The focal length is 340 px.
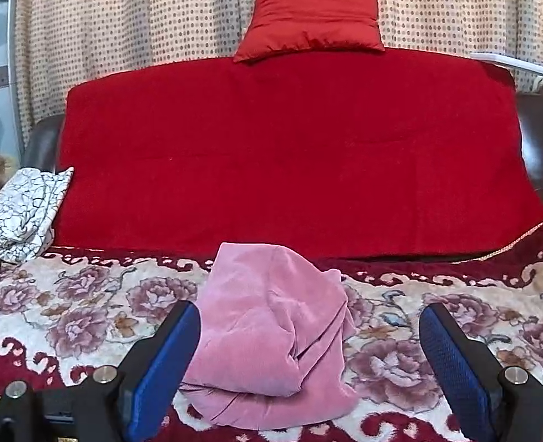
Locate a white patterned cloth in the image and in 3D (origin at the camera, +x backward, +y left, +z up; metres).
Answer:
(23, 208), at (-0.803, 0.730, 0.030)

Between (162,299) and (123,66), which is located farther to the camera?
(123,66)

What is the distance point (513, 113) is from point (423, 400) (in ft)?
2.61

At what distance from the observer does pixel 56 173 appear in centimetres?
97.6

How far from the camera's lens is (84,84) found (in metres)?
0.99

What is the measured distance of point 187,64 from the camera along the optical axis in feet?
2.99

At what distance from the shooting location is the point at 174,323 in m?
0.11

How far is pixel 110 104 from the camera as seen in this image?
94.0 cm

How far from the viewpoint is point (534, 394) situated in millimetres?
59

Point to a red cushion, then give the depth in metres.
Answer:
[312,19], 0.847 metres

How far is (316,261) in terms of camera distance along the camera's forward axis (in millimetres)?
711

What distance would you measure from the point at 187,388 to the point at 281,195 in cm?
52.4

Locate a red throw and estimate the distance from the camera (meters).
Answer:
(290,152), 0.797 meters

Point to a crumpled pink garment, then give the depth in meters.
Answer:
(267, 319), 0.371 meters

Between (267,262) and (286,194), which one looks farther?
(286,194)

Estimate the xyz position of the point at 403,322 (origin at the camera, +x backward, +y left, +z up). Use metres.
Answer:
(-0.497, -0.207, -0.163)

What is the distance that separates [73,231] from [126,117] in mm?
368

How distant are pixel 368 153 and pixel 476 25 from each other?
69.2cm

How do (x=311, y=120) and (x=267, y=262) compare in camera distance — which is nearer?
(x=267, y=262)

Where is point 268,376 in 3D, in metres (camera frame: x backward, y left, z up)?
(-0.304, 0.005, -0.149)

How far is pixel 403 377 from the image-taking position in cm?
39.1
